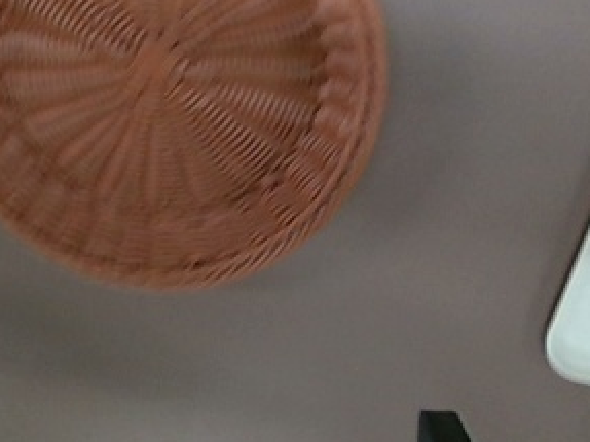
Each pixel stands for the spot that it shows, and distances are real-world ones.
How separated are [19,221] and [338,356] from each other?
25.8cm

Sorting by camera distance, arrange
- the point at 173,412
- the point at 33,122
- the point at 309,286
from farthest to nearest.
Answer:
1. the point at 173,412
2. the point at 309,286
3. the point at 33,122

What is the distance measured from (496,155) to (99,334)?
1.070 ft

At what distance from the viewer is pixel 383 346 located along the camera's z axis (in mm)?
617

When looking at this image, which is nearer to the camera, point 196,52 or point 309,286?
point 196,52

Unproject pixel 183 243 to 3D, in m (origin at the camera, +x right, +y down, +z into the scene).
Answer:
(-0.078, 0.015, 0.554)

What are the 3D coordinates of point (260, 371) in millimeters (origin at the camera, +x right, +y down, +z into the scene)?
(-28, 116, 629)

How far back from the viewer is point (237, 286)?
0.600m

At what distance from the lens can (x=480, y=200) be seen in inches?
22.35

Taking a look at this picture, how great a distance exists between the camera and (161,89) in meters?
0.534

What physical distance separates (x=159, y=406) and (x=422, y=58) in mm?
341

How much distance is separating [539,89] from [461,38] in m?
0.064

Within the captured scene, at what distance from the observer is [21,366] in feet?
2.083

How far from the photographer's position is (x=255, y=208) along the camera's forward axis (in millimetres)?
545

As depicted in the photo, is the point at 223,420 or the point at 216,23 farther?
the point at 223,420

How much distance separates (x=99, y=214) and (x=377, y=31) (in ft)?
0.769

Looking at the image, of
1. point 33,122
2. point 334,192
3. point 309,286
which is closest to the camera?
point 334,192

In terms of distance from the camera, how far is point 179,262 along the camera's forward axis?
548mm

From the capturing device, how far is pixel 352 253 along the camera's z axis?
23.10 inches

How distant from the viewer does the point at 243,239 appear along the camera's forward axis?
21.25 inches

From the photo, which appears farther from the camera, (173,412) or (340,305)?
(173,412)

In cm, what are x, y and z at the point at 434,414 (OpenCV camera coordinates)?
(2.4, 3.4, 14.4)

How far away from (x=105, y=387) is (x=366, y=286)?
0.225 meters
